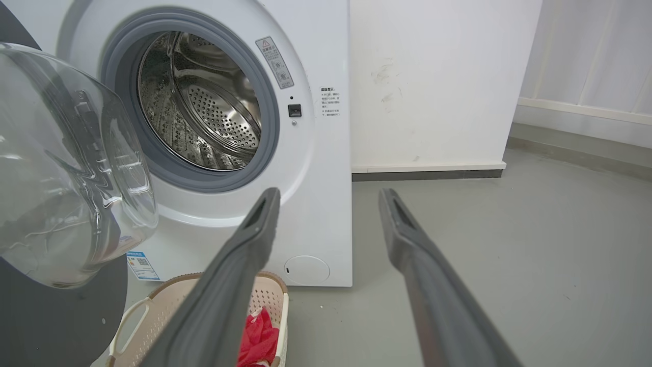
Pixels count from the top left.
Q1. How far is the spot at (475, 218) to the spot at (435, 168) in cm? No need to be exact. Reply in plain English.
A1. Roughly 28 cm in a straight line.

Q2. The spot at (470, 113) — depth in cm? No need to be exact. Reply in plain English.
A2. It's about 98 cm away.

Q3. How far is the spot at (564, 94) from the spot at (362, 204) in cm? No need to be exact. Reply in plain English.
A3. Best guess: 129 cm.

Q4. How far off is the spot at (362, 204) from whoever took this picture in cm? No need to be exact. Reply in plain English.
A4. That's 101 cm.

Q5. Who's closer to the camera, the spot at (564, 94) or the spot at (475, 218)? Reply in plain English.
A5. Going with the spot at (475, 218).

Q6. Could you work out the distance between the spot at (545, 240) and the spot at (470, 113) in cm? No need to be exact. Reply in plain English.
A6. I get 51 cm.

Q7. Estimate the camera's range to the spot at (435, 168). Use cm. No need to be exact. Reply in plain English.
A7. About 109 cm from the camera.

